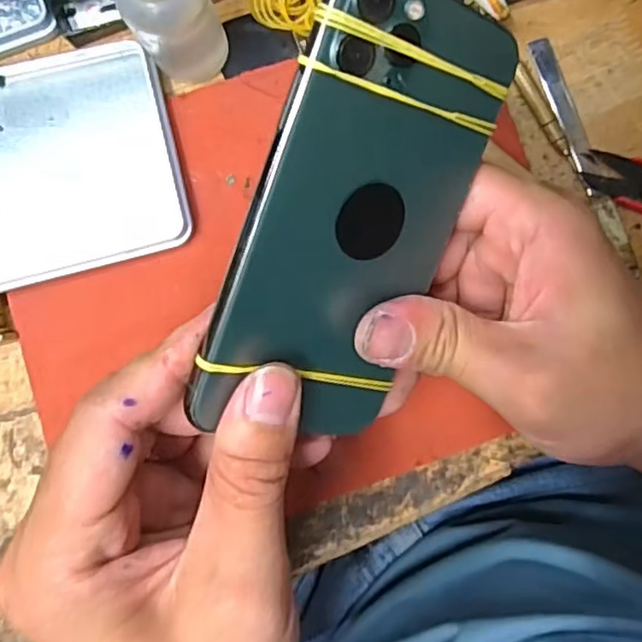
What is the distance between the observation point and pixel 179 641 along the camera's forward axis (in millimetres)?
184

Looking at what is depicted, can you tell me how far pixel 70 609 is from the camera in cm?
17.6

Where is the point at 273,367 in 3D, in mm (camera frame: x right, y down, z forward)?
(-13, 12, 186)

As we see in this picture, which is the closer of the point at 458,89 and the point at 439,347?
the point at 458,89

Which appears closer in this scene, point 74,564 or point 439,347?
point 74,564

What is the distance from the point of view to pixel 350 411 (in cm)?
22.1

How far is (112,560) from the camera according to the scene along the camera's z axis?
0.599 ft

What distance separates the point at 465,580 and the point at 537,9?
1.038 ft

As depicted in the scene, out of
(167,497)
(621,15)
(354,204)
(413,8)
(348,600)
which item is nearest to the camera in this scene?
(413,8)

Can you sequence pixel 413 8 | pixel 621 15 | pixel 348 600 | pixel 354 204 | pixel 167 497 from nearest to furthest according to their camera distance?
pixel 413 8 < pixel 354 204 < pixel 167 497 < pixel 621 15 < pixel 348 600

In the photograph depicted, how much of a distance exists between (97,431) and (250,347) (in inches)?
1.80

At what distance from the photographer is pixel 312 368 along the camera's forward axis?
203 millimetres

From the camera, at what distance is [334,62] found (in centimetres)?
15.7

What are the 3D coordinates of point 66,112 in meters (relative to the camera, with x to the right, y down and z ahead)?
(-0.123, -0.102, 0.299)

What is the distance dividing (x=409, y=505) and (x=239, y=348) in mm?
155

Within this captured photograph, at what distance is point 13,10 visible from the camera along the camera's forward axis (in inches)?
11.37

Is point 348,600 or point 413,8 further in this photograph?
point 348,600

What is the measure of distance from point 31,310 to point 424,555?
0.269 m

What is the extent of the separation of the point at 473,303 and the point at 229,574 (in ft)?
0.390

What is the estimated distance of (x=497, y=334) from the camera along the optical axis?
19.8 centimetres

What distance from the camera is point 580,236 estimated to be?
19.1 cm

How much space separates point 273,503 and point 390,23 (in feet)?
0.452

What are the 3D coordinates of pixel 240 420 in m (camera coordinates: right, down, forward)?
(-0.022, 0.027, 0.186)
